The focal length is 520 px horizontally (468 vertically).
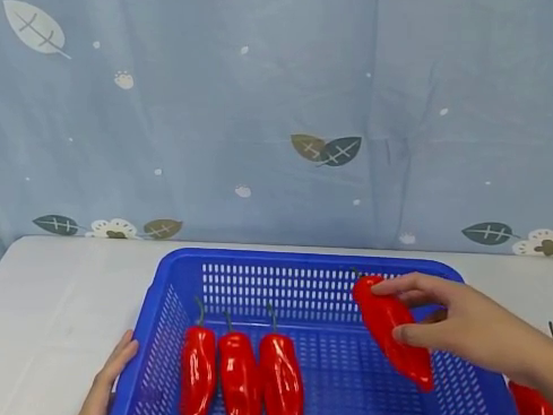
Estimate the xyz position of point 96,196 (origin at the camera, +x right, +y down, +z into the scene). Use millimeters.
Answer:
(-262, -17, 746)

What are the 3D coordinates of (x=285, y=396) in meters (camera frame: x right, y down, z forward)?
(0.007, 0.211, 0.576)

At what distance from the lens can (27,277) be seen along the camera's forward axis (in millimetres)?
737

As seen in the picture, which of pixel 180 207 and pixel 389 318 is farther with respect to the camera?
pixel 180 207

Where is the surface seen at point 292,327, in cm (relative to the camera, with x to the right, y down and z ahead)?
(1.8, 15.9, 67.2)

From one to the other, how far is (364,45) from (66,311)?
520mm

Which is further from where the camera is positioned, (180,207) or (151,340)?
(180,207)

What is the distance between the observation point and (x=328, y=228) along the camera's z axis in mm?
776

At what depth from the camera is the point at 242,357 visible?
23.79 inches

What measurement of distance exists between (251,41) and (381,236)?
1.237 feet

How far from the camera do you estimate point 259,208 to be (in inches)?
29.56

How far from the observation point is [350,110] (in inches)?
24.88

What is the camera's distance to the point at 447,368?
1.967 ft

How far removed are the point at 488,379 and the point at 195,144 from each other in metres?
0.42

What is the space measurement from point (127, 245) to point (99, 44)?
0.36 m

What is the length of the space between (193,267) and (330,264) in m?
0.16

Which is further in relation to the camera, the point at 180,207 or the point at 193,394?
the point at 180,207

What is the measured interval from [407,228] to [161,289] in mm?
363

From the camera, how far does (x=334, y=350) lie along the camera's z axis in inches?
25.89

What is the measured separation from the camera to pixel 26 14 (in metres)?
0.54

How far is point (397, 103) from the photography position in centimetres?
61.8
